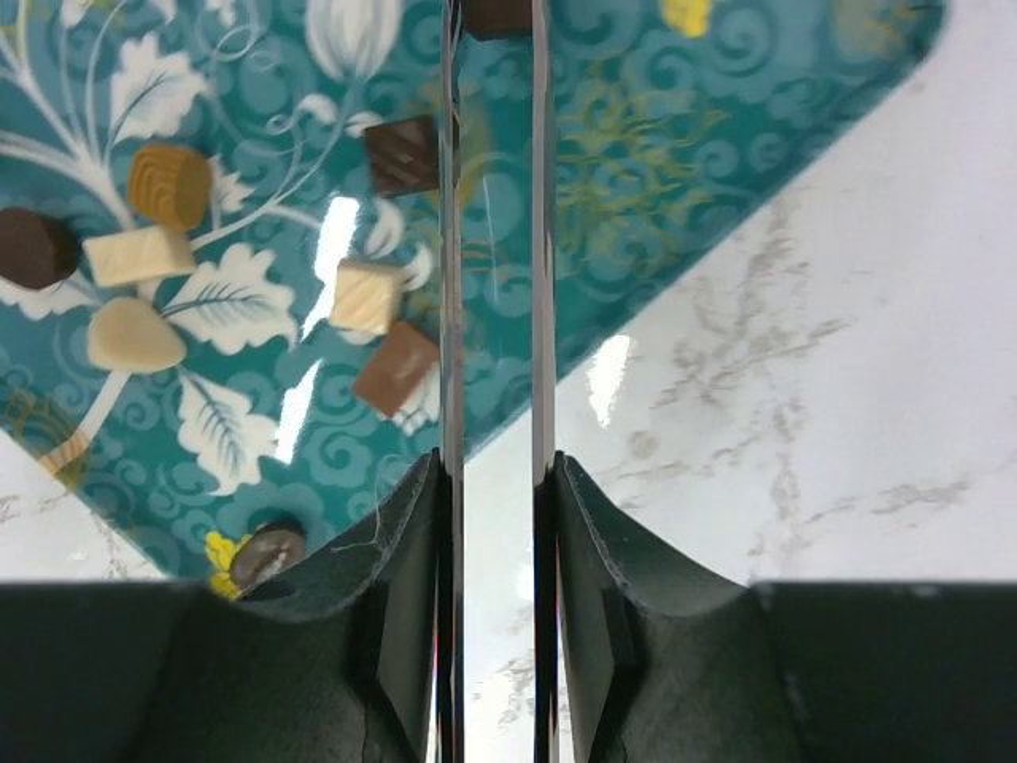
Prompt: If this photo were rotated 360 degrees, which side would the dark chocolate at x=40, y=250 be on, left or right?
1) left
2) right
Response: 1

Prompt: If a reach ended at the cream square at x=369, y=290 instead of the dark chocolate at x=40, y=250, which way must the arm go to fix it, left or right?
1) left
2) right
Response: 1

